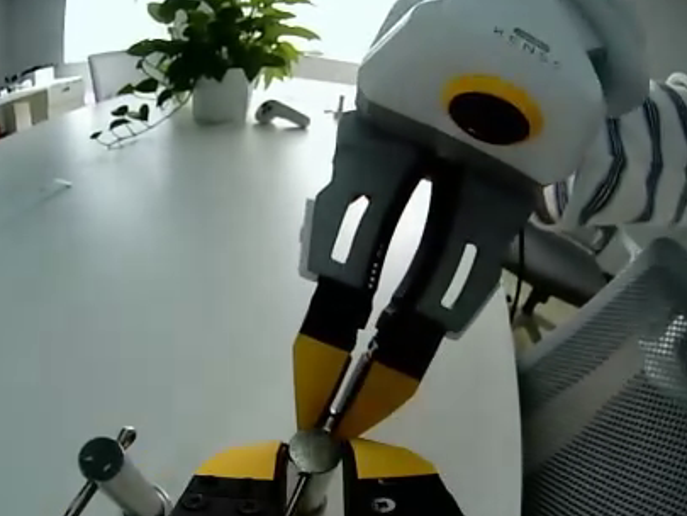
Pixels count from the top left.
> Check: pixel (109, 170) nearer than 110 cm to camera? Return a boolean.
true
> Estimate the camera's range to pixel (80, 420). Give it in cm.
15.2 cm
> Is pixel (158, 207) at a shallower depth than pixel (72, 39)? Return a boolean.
true
